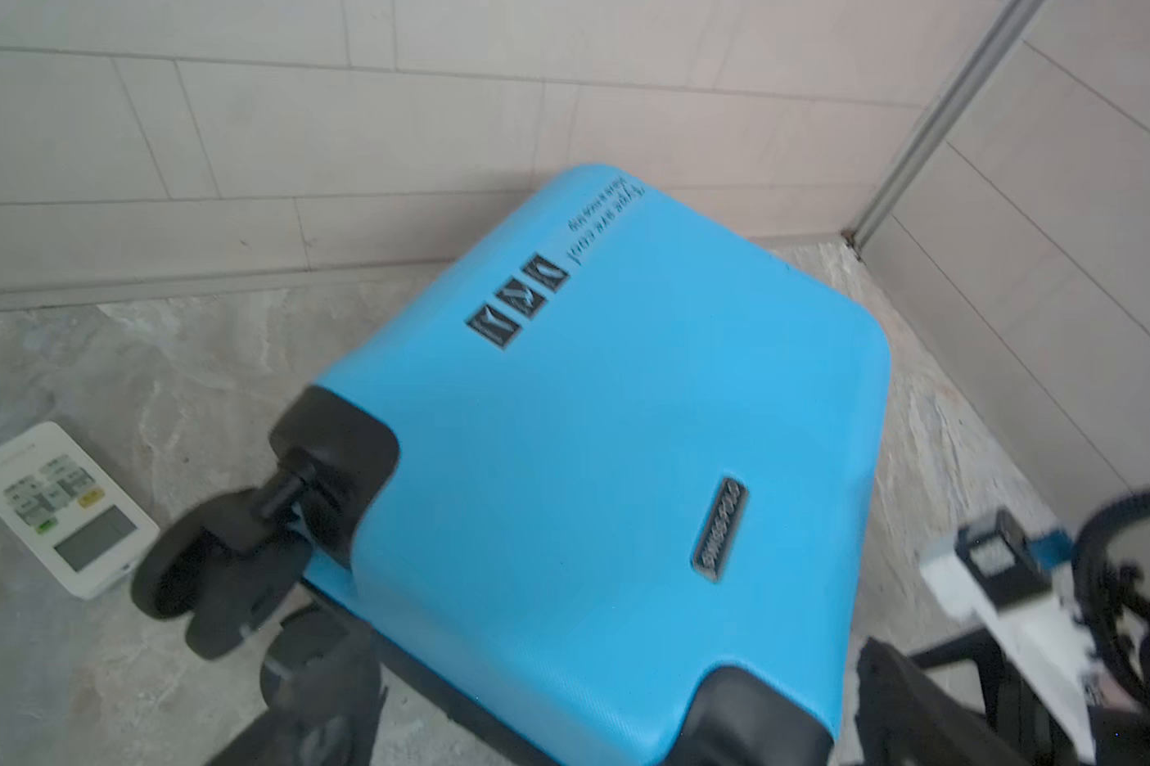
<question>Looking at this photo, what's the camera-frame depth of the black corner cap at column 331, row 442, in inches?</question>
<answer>Somewhere near 10.0 in.</answer>
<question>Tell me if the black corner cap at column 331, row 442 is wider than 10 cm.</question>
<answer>No.</answer>
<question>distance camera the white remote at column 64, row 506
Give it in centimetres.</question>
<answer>Estimated at 38.0 cm.</answer>
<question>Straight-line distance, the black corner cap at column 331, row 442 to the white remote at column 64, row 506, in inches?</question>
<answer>Just about 11.4 in.</answer>
